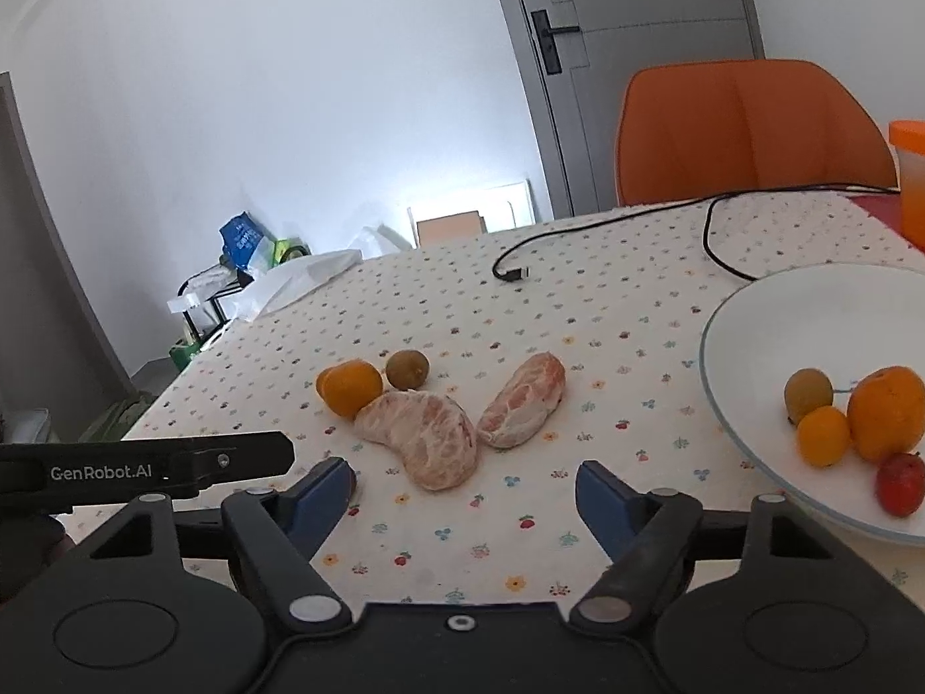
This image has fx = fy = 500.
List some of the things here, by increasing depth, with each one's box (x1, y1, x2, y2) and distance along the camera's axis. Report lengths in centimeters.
- orange fruit: [796, 406, 850, 468]; 16.0 cm
- brown round fruit: [784, 368, 834, 426]; 18.4 cm
- orange fruit: [316, 360, 383, 420]; 29.9 cm
- brown round fruit: [385, 350, 430, 390]; 31.7 cm
- white plastic bag: [221, 250, 362, 322]; 54.1 cm
- orange chair: [616, 60, 897, 205]; 64.2 cm
- white plastic bag: [350, 226, 401, 260]; 172.9 cm
- blue plastic package: [220, 213, 275, 278]; 181.1 cm

